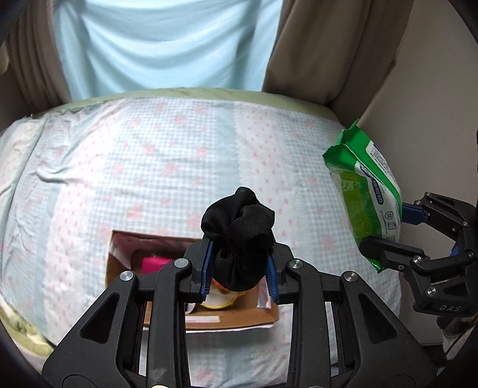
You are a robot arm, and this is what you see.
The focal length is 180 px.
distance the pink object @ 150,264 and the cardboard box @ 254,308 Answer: About 23.5cm, straight-line.
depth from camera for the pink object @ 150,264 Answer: Close to 30.2cm.
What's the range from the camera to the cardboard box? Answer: About 32.7cm from the camera.
